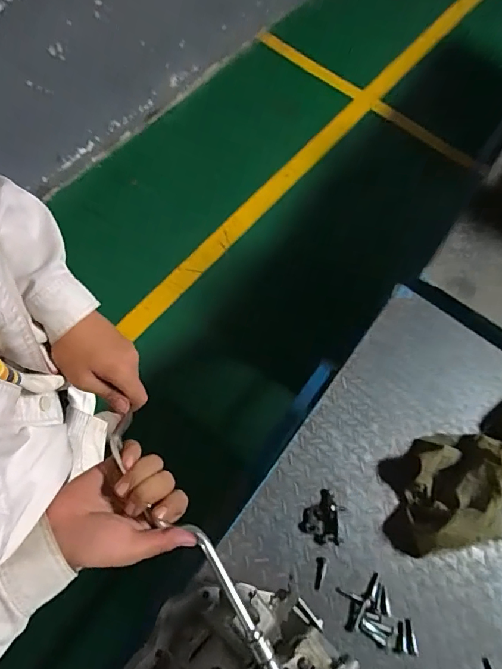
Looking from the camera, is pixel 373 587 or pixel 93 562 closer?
pixel 93 562

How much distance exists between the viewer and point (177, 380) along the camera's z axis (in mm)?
1583

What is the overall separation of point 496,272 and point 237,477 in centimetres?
88.4

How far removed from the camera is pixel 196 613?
65.5 centimetres

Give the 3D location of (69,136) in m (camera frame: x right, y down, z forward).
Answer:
(-0.726, -0.774, 1.621)

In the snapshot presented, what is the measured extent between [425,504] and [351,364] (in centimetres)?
29.0

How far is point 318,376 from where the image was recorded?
154.0 cm

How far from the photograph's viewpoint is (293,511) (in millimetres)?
830

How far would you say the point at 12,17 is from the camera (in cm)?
115.5

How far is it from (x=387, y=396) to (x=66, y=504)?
0.717m

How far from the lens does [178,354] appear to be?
1.703 meters

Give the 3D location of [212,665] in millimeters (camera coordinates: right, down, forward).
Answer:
(-60, 452, 591)

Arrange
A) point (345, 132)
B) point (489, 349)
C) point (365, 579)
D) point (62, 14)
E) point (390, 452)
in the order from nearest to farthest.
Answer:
1. point (365, 579)
2. point (390, 452)
3. point (489, 349)
4. point (62, 14)
5. point (345, 132)

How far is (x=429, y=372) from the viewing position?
3.217 feet

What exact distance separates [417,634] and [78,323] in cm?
77.5

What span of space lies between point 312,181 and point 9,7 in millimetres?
1243

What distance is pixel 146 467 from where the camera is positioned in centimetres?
41.0

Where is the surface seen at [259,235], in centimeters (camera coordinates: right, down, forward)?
(0.6, -43.2, 193.7)

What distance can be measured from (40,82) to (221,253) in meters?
0.885

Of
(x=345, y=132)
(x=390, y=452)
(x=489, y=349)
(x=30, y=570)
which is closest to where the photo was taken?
(x=30, y=570)

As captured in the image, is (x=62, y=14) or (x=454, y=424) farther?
(x=62, y=14)

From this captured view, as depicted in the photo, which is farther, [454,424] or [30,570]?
[454,424]

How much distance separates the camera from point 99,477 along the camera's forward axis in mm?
411
